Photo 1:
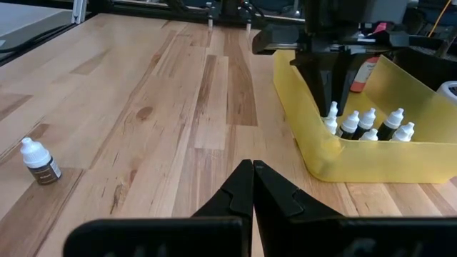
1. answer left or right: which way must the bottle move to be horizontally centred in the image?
right
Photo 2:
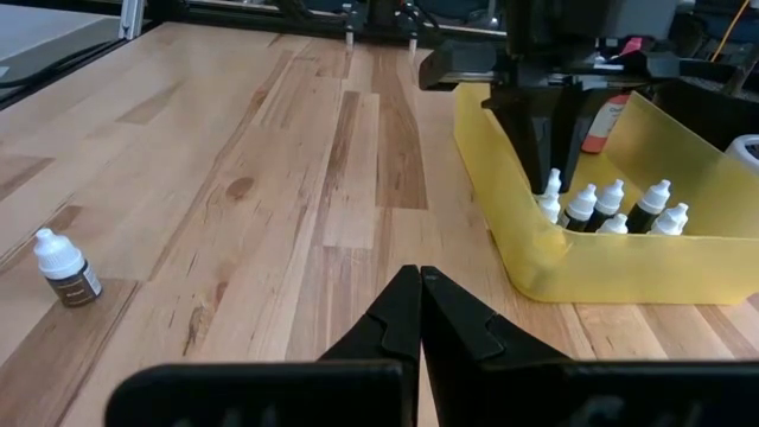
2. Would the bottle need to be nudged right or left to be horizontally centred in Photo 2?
right
